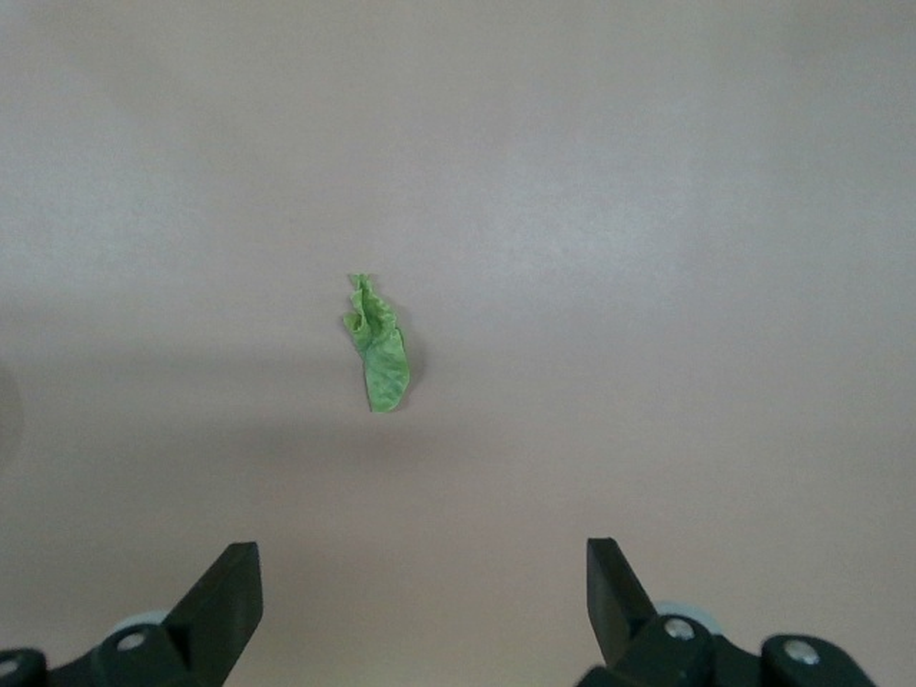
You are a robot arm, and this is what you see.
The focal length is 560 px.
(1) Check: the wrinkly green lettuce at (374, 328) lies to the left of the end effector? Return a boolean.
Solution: True
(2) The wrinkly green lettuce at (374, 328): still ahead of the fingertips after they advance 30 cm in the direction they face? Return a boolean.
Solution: True
